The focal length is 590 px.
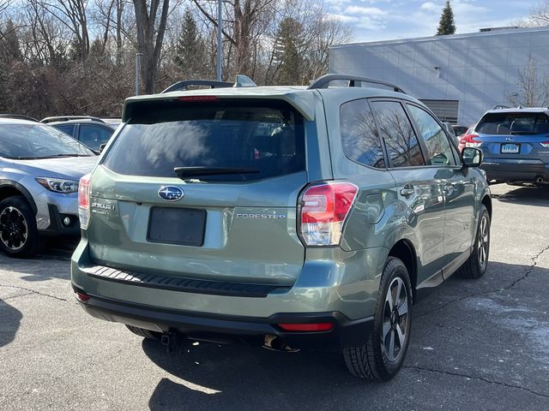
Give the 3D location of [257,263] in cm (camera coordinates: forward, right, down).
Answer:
(306, -9, 30)

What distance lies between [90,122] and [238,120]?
981 cm

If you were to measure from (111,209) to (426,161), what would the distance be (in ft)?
7.92

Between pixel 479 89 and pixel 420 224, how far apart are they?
3454cm

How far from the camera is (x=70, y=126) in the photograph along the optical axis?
40.2ft

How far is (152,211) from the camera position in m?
3.33

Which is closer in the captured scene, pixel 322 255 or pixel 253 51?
pixel 322 255

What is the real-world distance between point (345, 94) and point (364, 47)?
124 ft

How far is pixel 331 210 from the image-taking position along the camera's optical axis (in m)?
3.03

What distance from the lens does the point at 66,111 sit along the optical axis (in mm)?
33000

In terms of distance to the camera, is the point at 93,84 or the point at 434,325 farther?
the point at 93,84

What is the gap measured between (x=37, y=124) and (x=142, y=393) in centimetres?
599

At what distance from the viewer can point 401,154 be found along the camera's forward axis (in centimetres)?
409

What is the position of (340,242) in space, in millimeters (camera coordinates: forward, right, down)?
(3047, 345, 194)

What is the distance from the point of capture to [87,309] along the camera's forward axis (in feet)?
11.6

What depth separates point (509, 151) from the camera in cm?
1159

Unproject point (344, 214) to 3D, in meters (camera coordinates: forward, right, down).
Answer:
(3.08, 0.37, 0.05)

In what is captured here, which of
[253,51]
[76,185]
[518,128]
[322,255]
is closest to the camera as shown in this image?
[322,255]

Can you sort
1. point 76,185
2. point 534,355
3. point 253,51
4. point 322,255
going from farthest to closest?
point 253,51 > point 76,185 > point 534,355 > point 322,255

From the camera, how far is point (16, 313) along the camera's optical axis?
489 cm

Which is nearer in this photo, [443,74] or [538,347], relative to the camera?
[538,347]

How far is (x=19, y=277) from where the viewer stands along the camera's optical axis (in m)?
6.03

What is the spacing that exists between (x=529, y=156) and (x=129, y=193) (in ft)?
32.5
